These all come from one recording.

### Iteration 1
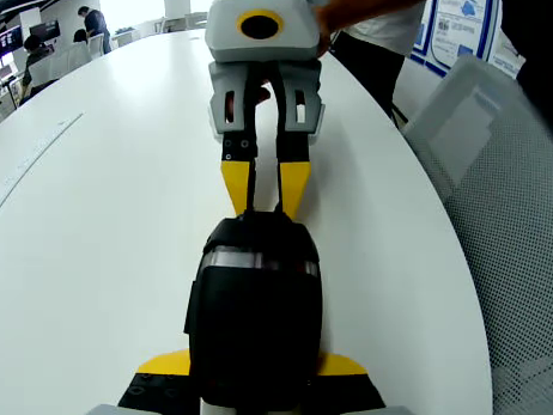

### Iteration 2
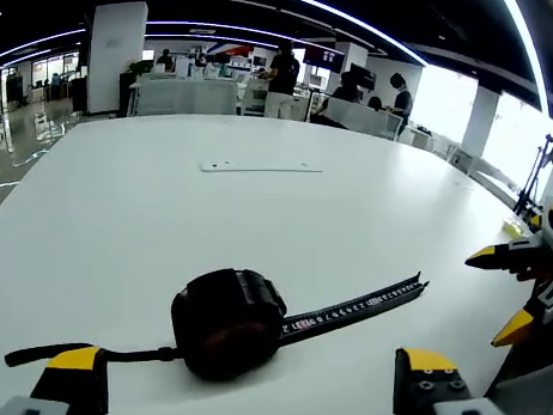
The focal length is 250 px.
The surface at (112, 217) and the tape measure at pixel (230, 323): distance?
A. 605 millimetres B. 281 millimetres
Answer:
B
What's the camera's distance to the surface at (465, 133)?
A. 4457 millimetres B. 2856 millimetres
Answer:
A
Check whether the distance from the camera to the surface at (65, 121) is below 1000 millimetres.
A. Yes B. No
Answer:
B
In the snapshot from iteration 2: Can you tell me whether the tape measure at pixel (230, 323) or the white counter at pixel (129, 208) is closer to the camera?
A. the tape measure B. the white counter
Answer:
A
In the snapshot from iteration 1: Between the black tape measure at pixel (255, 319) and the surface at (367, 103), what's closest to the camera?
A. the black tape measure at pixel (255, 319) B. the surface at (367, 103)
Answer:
A
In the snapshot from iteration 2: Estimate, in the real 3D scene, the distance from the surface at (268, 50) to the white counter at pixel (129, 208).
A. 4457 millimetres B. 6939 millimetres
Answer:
B
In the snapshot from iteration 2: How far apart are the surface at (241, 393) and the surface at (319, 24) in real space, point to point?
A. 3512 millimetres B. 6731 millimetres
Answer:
B
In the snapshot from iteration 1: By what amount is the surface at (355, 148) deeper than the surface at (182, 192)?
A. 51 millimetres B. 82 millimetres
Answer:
B
